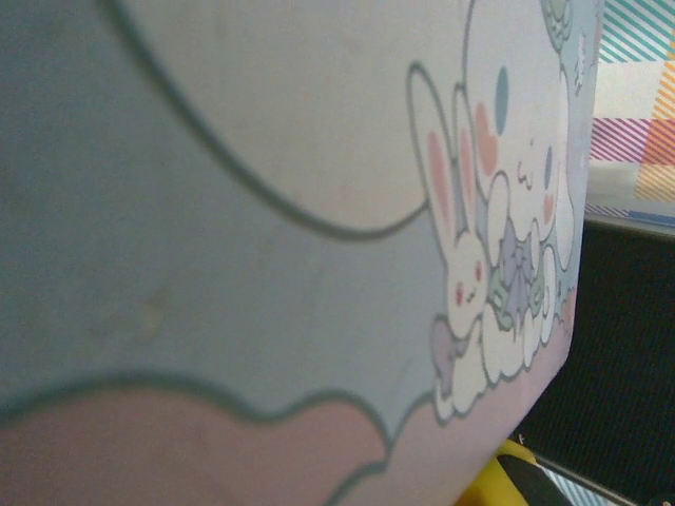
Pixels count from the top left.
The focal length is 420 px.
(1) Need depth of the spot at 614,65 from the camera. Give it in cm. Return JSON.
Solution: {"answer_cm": 45.1}
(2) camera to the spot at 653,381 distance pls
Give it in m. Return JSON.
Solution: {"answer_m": 0.436}
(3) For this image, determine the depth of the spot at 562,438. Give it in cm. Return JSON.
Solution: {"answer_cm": 46.3}
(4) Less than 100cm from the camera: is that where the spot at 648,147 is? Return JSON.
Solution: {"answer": true}
